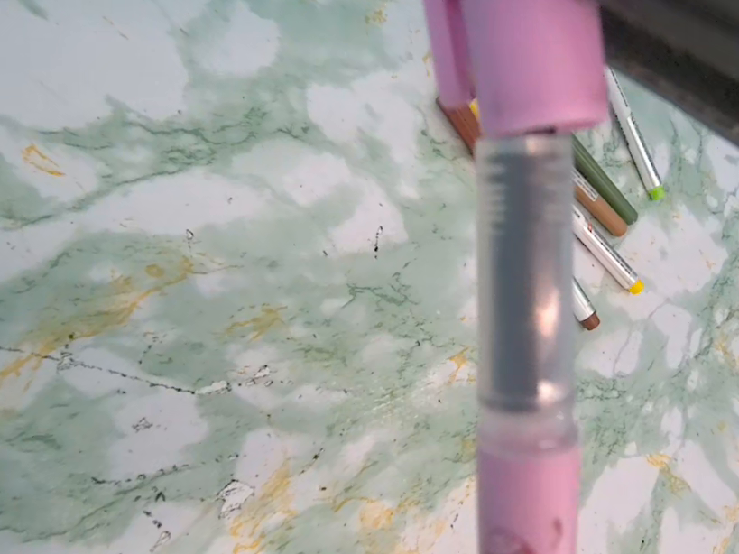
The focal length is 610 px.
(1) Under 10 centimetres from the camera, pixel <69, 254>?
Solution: nope
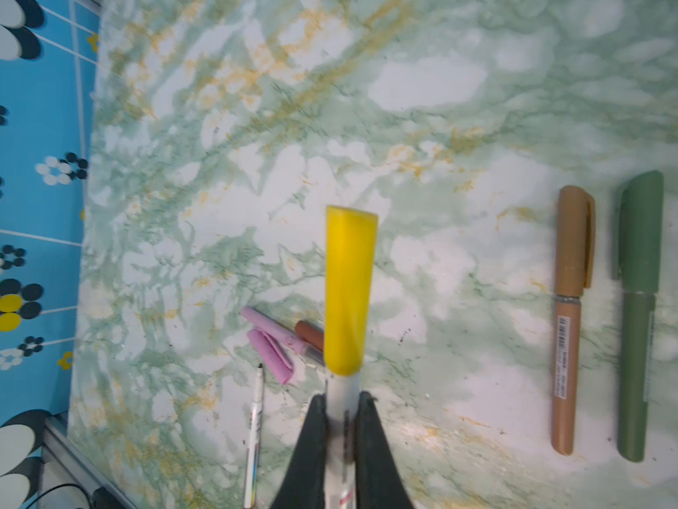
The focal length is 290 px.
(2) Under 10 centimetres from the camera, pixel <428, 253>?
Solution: nope
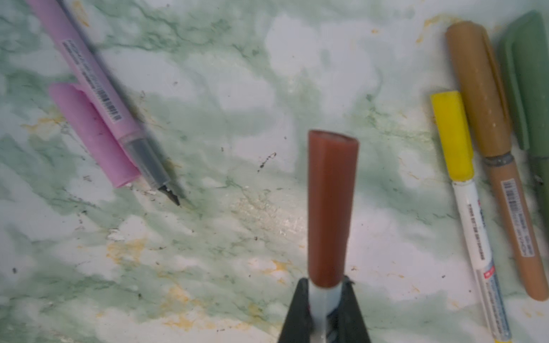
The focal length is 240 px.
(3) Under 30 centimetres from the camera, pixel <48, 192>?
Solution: yep
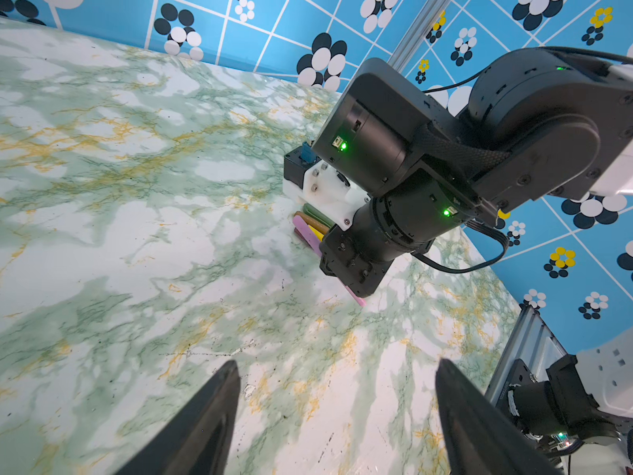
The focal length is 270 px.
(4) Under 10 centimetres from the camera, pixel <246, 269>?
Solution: nope
